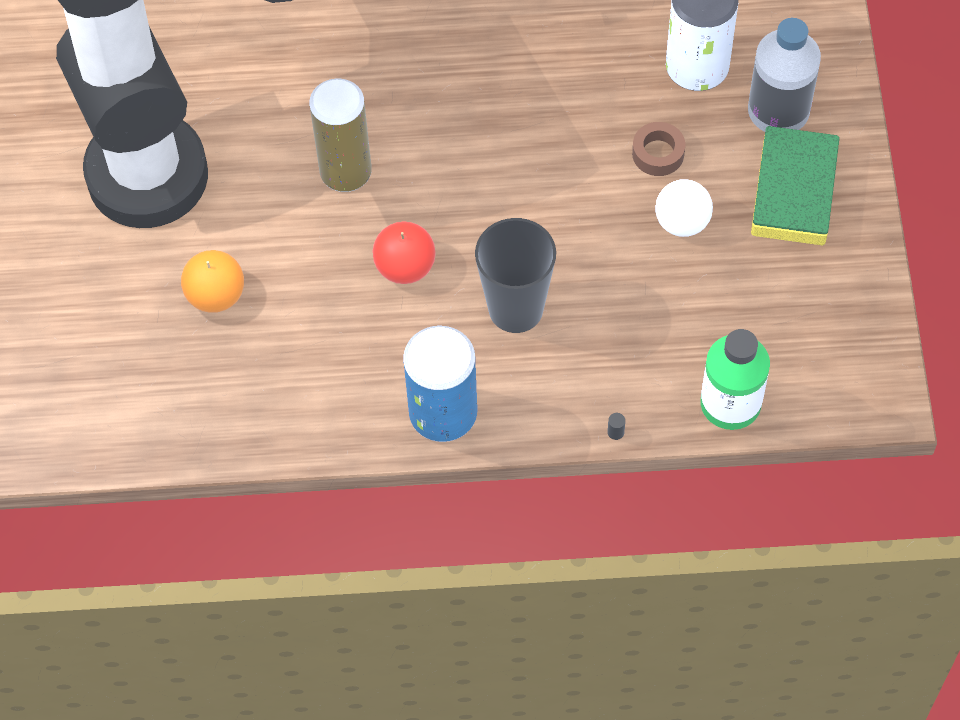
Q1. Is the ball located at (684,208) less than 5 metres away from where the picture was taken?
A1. yes

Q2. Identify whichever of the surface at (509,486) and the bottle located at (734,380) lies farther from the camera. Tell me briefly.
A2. The surface at (509,486) is more distant.

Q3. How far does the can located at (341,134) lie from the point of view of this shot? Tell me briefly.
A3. Roughly 2.27 metres.

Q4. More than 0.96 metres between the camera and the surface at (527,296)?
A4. yes

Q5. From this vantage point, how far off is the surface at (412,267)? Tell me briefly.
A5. I'd say 2.28 metres.

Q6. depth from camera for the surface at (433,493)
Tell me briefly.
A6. Approximately 2.94 metres.

